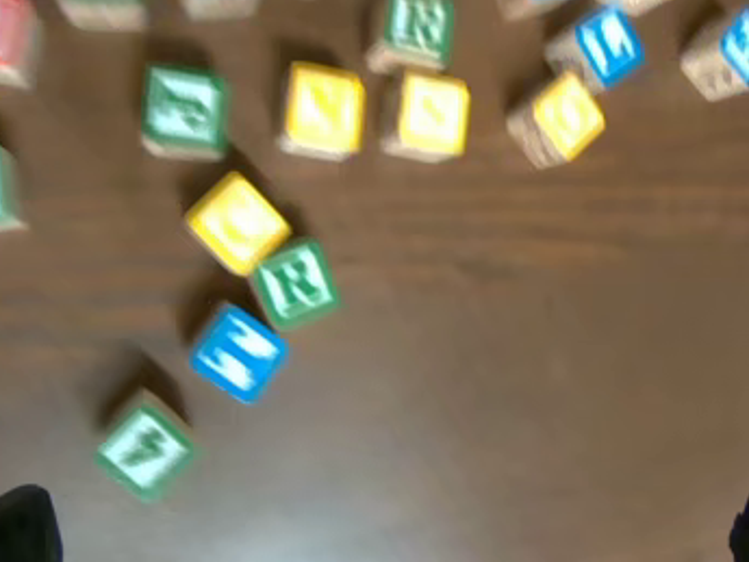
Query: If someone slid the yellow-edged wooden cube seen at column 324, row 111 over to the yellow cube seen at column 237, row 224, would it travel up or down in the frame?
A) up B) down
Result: B)
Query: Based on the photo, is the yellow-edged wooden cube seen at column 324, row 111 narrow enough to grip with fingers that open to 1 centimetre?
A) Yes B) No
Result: B)
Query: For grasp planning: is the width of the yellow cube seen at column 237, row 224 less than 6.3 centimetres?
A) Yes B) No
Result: A)
